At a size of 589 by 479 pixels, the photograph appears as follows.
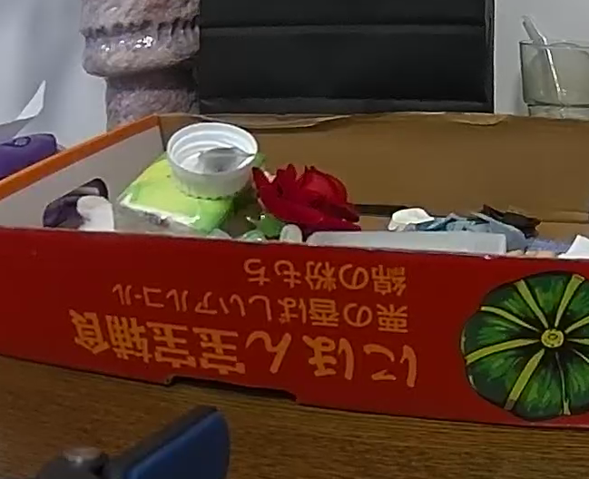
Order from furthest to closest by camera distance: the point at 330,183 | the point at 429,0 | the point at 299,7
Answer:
the point at 299,7
the point at 429,0
the point at 330,183

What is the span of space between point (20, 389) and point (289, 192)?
0.16 meters

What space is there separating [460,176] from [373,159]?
0.195 ft

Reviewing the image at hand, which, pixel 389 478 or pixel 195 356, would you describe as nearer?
pixel 389 478

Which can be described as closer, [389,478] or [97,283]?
[389,478]

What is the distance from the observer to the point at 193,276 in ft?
0.83

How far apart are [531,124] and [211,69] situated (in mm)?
307

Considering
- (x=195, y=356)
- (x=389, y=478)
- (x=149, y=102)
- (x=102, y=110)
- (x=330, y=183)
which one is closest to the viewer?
(x=389, y=478)

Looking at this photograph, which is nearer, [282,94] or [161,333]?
[161,333]

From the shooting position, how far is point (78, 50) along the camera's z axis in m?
0.79

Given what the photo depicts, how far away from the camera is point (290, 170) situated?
30.9 centimetres

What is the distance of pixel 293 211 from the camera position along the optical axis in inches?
11.65

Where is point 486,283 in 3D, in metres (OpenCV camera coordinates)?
(0.062, 0.014, 0.213)

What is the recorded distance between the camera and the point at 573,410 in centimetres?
22.1

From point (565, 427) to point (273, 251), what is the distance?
0.408 feet

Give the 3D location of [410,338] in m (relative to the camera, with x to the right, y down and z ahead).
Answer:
(0.040, 0.035, 0.232)

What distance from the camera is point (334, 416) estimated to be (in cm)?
25.4

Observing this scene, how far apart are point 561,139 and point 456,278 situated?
23.1 centimetres

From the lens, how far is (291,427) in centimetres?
25.2

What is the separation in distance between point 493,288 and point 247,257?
0.09 m

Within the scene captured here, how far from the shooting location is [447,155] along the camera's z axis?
431 millimetres

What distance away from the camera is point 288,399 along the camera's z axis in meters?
0.27

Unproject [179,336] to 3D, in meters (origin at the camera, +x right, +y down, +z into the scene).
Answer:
(-0.047, 0.038, 0.269)
